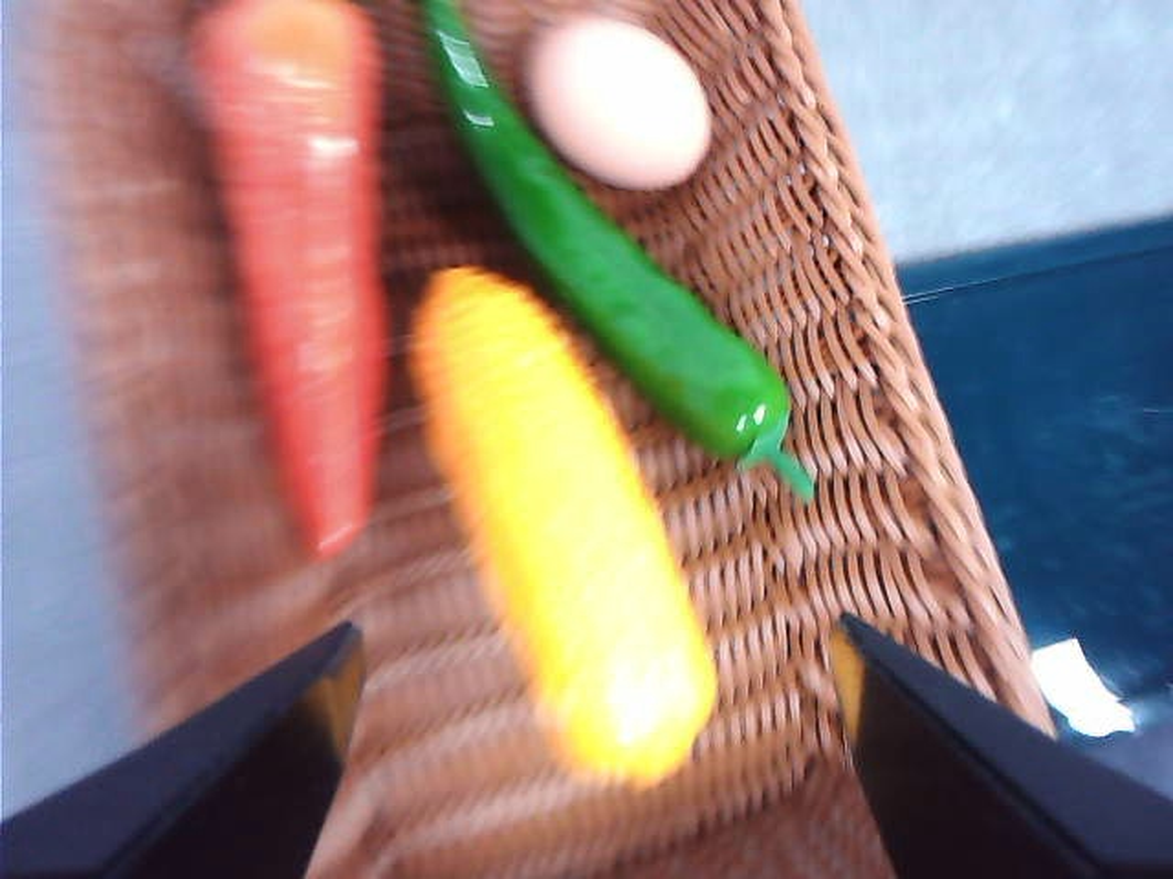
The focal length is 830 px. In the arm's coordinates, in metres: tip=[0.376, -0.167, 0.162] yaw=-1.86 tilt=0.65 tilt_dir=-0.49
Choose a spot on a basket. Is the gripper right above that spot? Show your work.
Basket: at (453, 788)
Spot straight below the gripper: (558, 653)
Offset right in the image ≈ -0.024 m
Offset up in the image ≈ -0.035 m
Image right, in the arm's axes = (cos(yaw), sin(yaw)) = (cos(-1.86), sin(-1.86)) = (-0.285, -0.958)
Image up, in the arm's axes = (-sin(yaw), cos(yaw)) = (0.958, -0.285)
Move = offset right · image right + offset up · image up = -0.024 · (-0.285, -0.958) + (-0.035) · (0.958, -0.285) = (-0.027, 0.033) m
Goal = tip + move = (0.376, -0.167) + (-0.027, 0.033) = (0.349, -0.134) m
Distance to move = √((-0.027)² + 0.033²) = 0.043 m
Lined up (within 0.02 m)? 0.043 ≥ 0.02, so no
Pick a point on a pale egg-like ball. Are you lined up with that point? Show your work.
Pale egg-like ball: at (616, 99)
Spot straight below the gripper: (558, 653)
Offset right in the image ≈ 0.015 m
Offset up in the image ≈ 0.155 m
Image right, in the arm's axes = (cos(yaw), sin(yaw)) = (cos(-1.86), sin(-1.86)) = (-0.285, -0.958)
Image up, in the arm's axes = (-sin(yaw), cos(yaw)) = (0.958, -0.285)
Move = offset right · image right + offset up · image up = 0.015 · (-0.285, -0.958) + 0.155 · (0.958, -0.285) = (0.144, -0.059) m
Goal = tip + move = (0.376, -0.167) + (0.144, -0.059) = (0.520, -0.226) m
Distance to move = √(0.144² + (-0.059)²) = 0.156 m
Lined up (within 0.02 m)? 0.156 ≥ 0.02, so no
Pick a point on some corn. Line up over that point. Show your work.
Corn: at (556, 508)
Spot straight below the gripper: (558, 653)
Offset right in the image ≈ -0.002 m
Offset up in the image ≈ 0.034 m
Image right, in the arm's axes = (cos(yaw), sin(yaw)) = (cos(-1.86), sin(-1.86)) = (-0.285, -0.958)
Image up, in the arm's axes = (-sin(yaw), cos(yaw)) = (0.958, -0.285)
Move = offset right · image right + offset up · image up = -0.002 · (-0.285, -0.958) + 0.034 · (0.958, -0.285) = (0.033, -0.008) m
Goal = tip + move = (0.376, -0.167) + (0.033, -0.008) = (0.409, -0.175) m
Distance to move = √(0.033² + (-0.008)²) = 0.034 m
Lined up before the move (within 0.02 m)? 0.034 ≥ 0.02, so no
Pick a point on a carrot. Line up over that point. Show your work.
Carrot: at (286, 68)
Spot straight below the gripper: (558, 653)
Offset right in the image ≈ -0.071 m
Offset up in the image ≈ 0.140 m
Image right, in the arm's axes = (cos(yaw), sin(yaw)) = (cos(-1.86), sin(-1.86)) = (-0.285, -0.958)
Image up, in the arm's axes = (-sin(yaw), cos(yaw)) = (0.958, -0.285)
Move = offset right · image right + offset up · image up = -0.071 · (-0.285, -0.958) + 0.140 · (0.958, -0.285) = (0.154, 0.028) m
Goal = tip + move = (0.376, -0.167) + (0.154, 0.028) = (0.530, -0.139) m
Distance to move = √(0.154² + 0.028²) = 0.157 m
Lined up before the move (within 0.02 m)? 0.157 ≥ 0.02, so no
